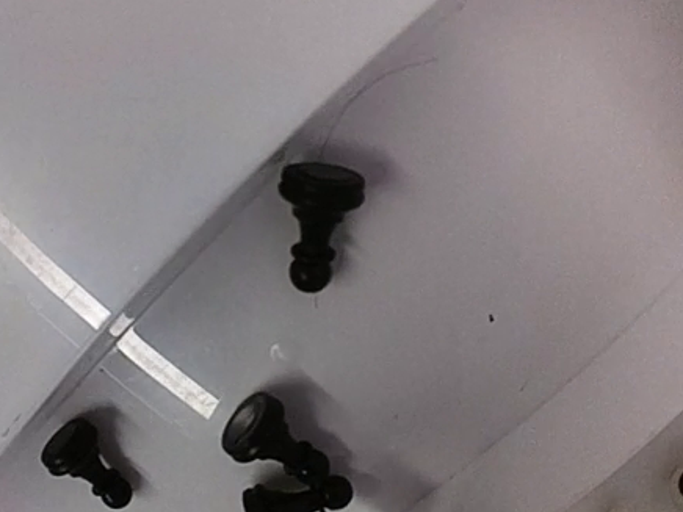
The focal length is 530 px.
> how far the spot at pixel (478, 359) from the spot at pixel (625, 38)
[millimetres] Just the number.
77
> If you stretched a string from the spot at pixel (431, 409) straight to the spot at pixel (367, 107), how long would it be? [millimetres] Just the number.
65
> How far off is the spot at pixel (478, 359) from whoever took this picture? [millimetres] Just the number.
110
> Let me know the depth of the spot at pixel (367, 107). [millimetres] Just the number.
101
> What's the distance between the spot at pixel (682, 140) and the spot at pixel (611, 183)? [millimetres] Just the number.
22
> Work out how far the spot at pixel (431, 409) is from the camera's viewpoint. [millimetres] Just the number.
112
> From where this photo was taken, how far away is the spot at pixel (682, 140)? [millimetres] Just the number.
101
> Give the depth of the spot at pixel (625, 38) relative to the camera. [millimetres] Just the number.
97
